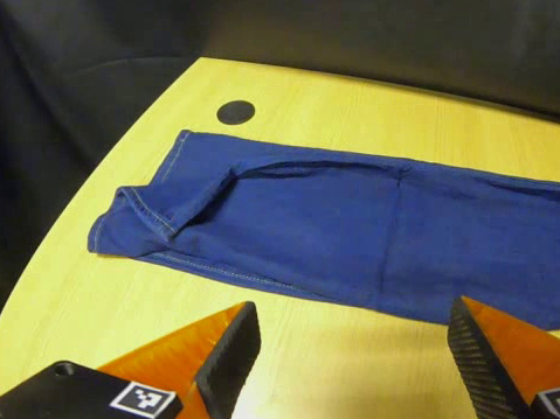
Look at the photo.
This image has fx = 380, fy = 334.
**Need depth of the point at x=212, y=381 from the camera. (in millimeters) Format: JSON**
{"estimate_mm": 104}

**Along the viewing direction, how far away is the point at x=122, y=315 in millimeters? Format: JSON**
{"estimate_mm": 340}

**What is the direct line distance between the point at x=410, y=348 and the point at x=137, y=198 in millimeters? Format: JSON**
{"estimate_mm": 321}

